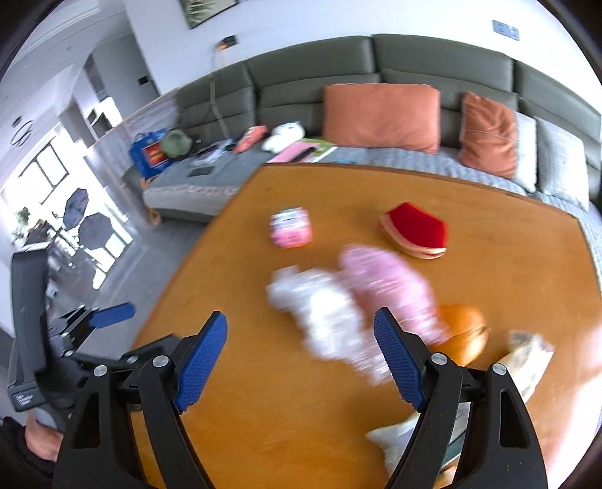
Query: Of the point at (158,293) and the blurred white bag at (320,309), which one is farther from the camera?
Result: The point at (158,293)
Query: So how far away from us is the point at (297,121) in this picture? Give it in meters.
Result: About 1.108 m
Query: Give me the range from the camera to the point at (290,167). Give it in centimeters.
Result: About 46.2 cm
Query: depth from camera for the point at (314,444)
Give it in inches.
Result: About 6.6 in
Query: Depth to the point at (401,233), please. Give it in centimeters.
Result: About 26.6 cm
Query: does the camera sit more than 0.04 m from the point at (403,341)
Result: Yep
